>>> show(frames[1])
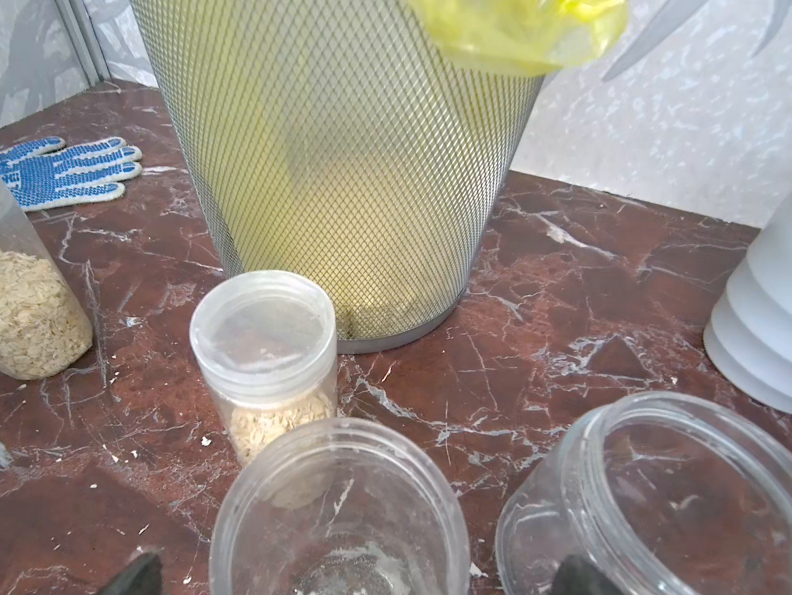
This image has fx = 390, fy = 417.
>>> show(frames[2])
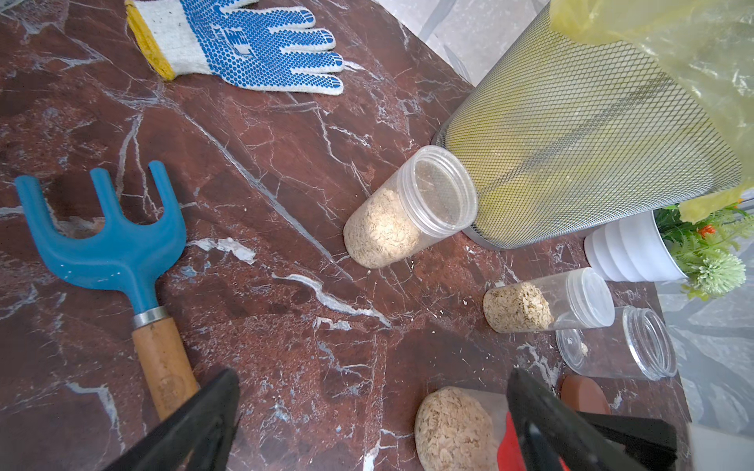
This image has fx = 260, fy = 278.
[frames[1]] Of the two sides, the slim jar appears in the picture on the left.
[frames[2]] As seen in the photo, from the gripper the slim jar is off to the right.
